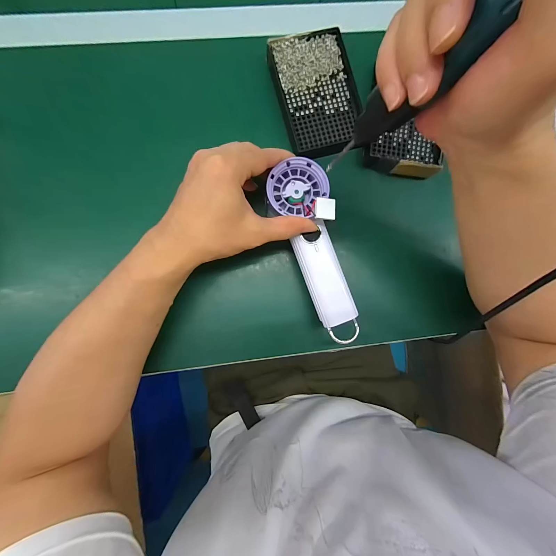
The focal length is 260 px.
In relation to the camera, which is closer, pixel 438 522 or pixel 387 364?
pixel 438 522

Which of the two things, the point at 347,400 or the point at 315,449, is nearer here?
the point at 315,449

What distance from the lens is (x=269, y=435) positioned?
35.8cm

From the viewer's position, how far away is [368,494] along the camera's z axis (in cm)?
25.8

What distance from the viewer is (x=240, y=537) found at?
9.00 inches

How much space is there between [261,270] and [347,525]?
0.844 ft

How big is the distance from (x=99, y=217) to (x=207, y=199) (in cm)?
26.6

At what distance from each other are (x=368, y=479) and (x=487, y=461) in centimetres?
11.3

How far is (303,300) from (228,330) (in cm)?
9.8

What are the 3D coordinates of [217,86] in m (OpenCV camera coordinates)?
(-0.115, -0.365, 0.492)

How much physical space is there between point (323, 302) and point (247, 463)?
0.221 meters

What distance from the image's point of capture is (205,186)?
20.2cm

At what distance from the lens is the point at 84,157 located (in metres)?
0.363

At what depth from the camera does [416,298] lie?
334mm

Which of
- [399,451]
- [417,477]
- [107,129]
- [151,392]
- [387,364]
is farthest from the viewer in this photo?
[151,392]

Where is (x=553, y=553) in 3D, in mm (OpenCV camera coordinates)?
(173, 173, 162)

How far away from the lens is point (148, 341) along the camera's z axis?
0.254m

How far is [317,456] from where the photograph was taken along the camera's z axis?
0.313 meters

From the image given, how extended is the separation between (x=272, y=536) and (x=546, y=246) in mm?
313

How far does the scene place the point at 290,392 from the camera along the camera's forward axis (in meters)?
0.438

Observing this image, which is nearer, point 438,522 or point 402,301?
point 438,522

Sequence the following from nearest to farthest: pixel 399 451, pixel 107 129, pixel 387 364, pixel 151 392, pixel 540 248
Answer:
pixel 540 248, pixel 399 451, pixel 107 129, pixel 387 364, pixel 151 392

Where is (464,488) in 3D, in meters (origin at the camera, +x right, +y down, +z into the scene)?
(0.164, 0.186, 0.228)
